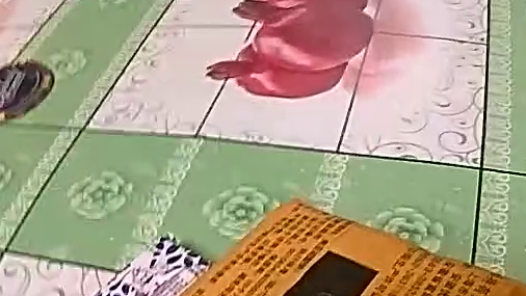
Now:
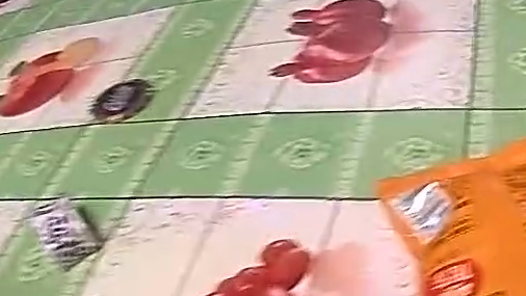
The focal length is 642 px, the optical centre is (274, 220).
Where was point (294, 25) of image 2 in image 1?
[244, 4]
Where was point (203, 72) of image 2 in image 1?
[117, 59]
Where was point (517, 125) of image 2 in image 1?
out of view
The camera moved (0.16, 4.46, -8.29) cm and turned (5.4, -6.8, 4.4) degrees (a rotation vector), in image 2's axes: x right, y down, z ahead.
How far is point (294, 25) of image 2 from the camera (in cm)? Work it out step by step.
Match in image 1: (244, 4)
Lens distortion: too large to triangulate
Depth by eye ≈ 36.0 cm
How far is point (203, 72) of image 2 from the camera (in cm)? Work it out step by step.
Match in image 1: (117, 59)
Lens distortion: too large to triangulate
Depth by eye ≈ 35.0 cm
